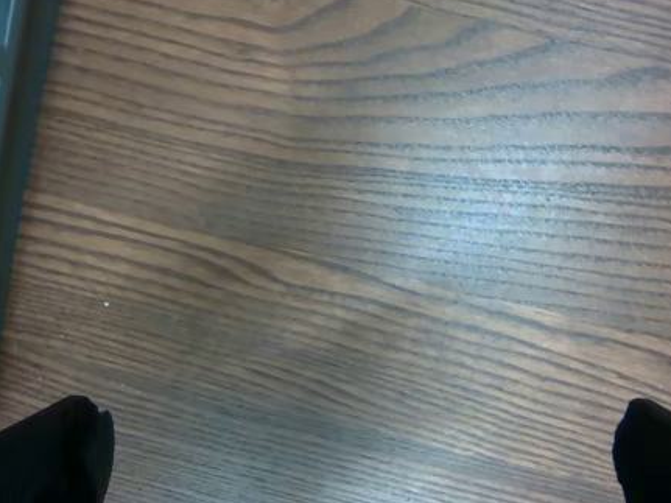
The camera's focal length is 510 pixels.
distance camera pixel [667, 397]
From where the picture was taken, pixel [667, 397] is about 22.7 centimeters away.
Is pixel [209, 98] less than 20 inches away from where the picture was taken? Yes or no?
Yes.
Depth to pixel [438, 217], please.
Measured from the camera, pixel [438, 217] is 22.9 centimeters away.
